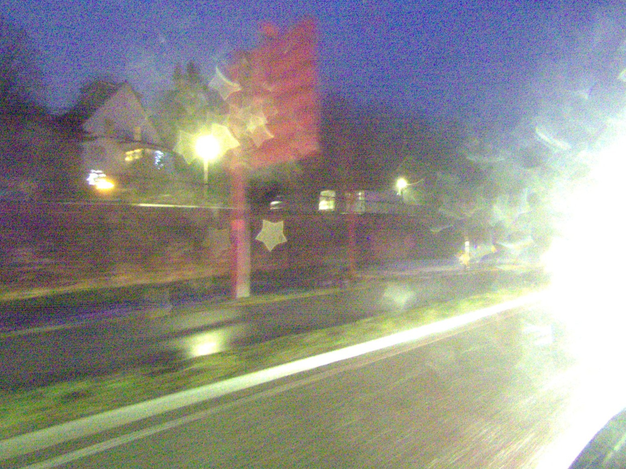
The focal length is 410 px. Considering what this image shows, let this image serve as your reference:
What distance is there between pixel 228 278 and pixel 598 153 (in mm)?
38932

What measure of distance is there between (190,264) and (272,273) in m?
3.74

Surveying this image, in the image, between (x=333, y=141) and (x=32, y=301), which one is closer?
(x=32, y=301)

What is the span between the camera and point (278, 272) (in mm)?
17848

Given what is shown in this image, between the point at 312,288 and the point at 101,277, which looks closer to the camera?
the point at 312,288

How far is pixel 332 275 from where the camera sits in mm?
15709

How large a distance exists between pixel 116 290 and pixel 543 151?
5747 centimetres

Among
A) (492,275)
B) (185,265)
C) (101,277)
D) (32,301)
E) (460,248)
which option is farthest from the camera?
(460,248)

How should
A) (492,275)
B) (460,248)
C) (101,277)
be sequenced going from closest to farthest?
(101,277), (492,275), (460,248)

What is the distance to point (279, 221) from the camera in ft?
65.9

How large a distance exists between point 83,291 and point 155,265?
2.64m

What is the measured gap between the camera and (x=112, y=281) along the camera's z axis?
1239 centimetres

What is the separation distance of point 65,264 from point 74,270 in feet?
1.01

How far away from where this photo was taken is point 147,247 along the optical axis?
13.6m

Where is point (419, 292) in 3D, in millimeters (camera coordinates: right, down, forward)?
(2514, 1323, 9777)

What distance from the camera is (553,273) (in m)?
15.0

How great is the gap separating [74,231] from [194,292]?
4.09 m

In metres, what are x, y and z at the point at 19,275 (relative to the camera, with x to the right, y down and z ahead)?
(-7.65, 1.04, 10.13)

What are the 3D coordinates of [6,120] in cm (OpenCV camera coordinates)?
(-1949, -695, 2450)

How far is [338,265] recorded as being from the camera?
22.0 m

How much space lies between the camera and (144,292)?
1133cm

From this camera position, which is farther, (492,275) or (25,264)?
(492,275)

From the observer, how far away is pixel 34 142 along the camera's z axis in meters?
24.9
